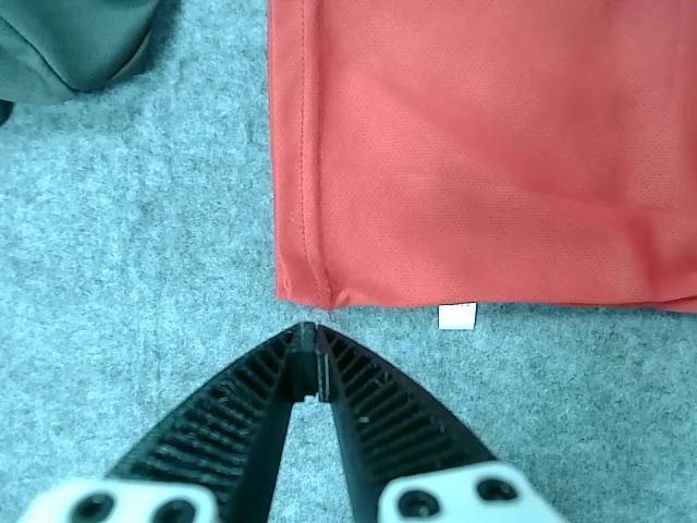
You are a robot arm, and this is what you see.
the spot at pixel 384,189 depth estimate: 19.7 cm
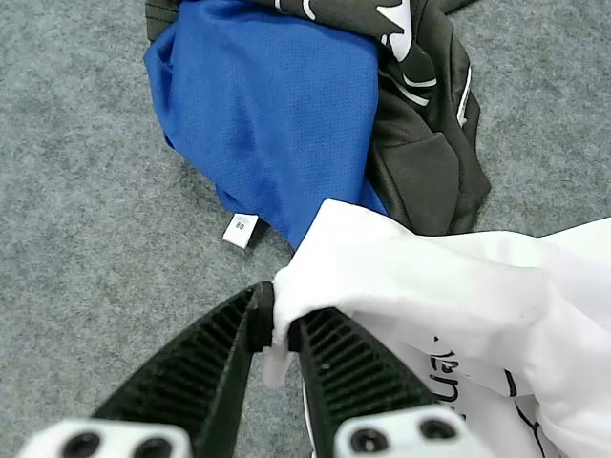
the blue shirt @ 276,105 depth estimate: 18.3 cm
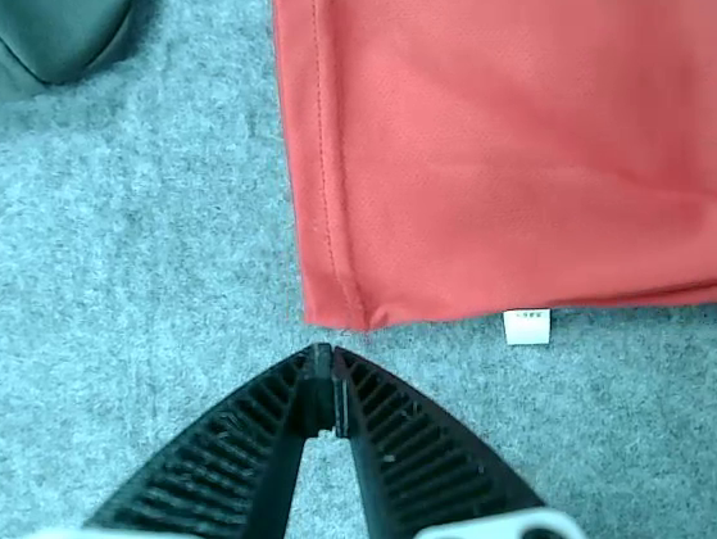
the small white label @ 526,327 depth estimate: 20.3 cm
